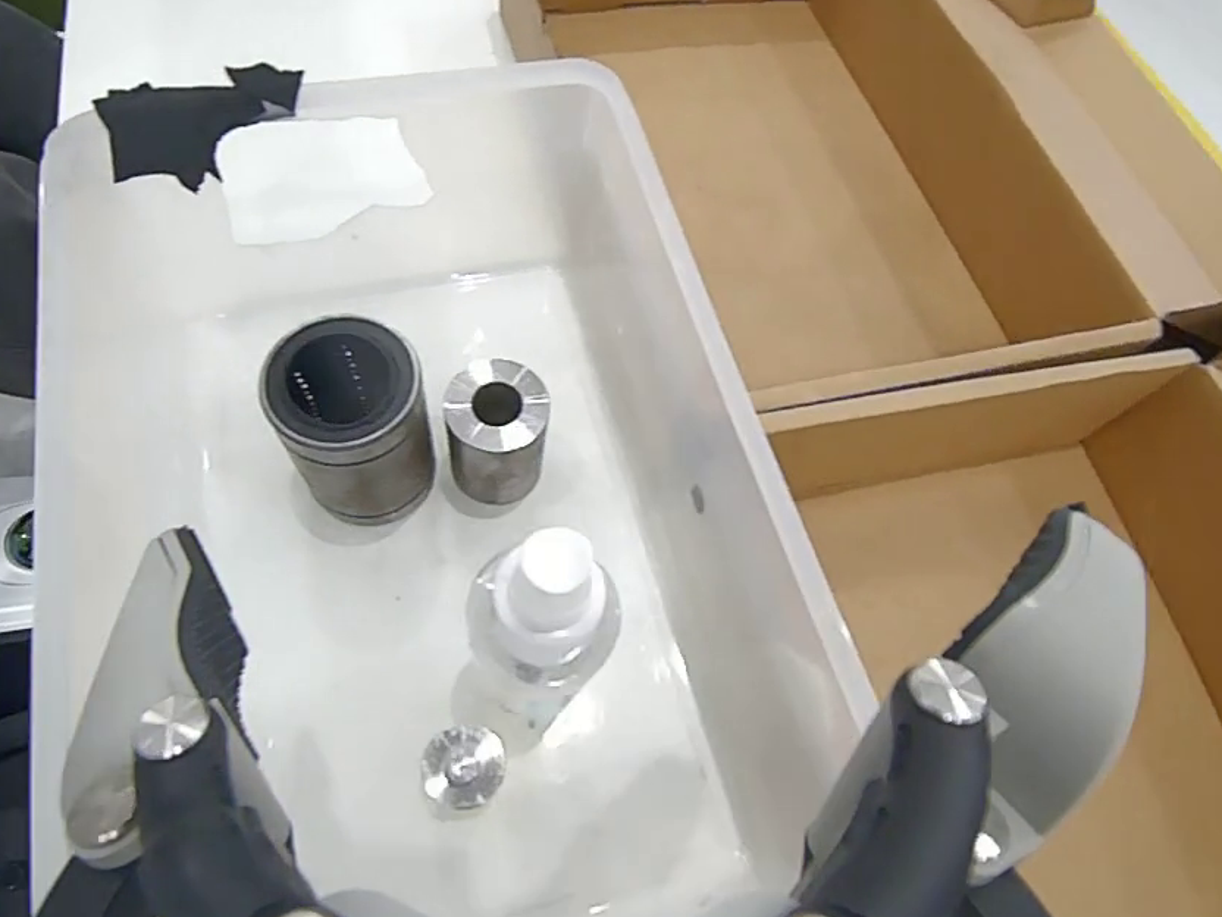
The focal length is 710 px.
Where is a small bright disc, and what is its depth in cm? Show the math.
Pixel: (464, 769)
Opposite edges: (460, 810), (466, 726)
Apparent size = sqrt((466 - 460)**2 + (810 - 726)**2) = 84 px
Physical size ~ 2.4 cm
Distance = focal length * physical size / apparent size = 710 * 2.4 / 84 = 20.3 cm
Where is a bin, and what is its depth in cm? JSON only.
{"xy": [689, 326], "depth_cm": 22.2}
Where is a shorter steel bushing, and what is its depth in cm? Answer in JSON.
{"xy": [501, 426], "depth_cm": 26.5}
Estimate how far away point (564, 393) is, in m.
0.315
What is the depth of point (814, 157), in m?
0.388
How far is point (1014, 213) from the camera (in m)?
0.335
